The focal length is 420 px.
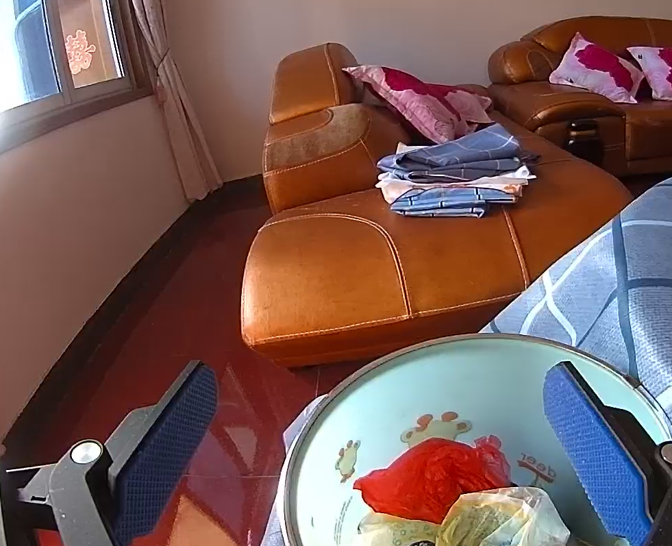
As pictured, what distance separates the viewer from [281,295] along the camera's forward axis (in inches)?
35.62

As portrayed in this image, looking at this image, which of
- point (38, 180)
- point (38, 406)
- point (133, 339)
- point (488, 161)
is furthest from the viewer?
point (133, 339)

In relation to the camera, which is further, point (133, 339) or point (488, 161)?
point (133, 339)

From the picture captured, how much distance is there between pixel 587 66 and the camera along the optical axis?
1.708 m

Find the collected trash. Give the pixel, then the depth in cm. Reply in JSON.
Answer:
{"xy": [468, 540], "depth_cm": 21.1}

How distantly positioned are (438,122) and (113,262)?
1.502 meters

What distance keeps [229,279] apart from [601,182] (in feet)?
4.855

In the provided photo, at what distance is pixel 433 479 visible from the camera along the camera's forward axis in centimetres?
27.9

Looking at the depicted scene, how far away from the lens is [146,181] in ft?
6.826

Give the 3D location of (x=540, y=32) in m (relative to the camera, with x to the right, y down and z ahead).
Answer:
(1.179, -1.420, 1.991)

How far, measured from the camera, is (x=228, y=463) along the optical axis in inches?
38.41

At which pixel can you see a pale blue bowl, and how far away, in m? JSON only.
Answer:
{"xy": [448, 390], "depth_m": 0.294}

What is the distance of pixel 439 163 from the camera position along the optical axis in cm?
98.7

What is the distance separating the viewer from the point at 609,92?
1.642 m

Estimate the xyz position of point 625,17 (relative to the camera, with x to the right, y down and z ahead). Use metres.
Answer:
(1.807, -1.626, 1.854)

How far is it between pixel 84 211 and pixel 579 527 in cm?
190.0

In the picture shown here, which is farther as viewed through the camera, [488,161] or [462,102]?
[462,102]

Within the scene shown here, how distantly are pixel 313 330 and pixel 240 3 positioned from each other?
7.510 ft

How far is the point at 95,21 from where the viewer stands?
71.81 inches
